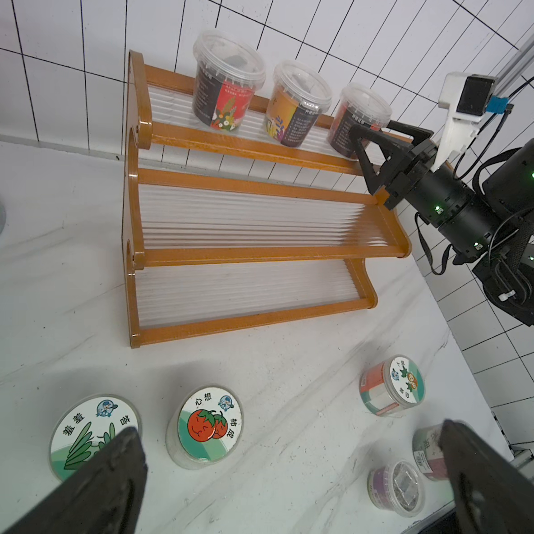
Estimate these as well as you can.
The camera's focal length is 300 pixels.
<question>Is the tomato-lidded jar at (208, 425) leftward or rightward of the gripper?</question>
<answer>Left</answer>
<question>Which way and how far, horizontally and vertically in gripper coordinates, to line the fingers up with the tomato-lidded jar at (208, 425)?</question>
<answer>Left by 9.2 centimetres, down by 23.0 centimetres</answer>
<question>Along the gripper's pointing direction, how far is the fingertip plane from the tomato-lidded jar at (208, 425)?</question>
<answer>17.5 centimetres</answer>
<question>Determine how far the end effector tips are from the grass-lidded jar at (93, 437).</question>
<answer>30.6 centimetres</answer>
